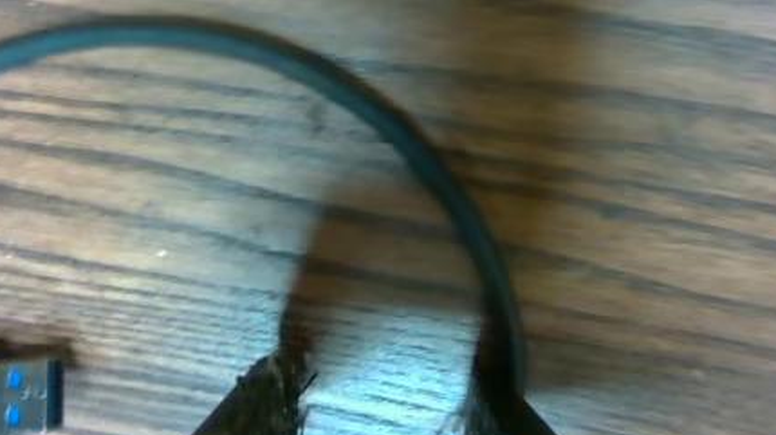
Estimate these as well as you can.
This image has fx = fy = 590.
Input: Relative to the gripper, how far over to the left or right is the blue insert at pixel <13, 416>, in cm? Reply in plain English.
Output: The left/right displacement of the blue insert at pixel <13, 416> relative to the tool tip is 6.5 cm to the left.
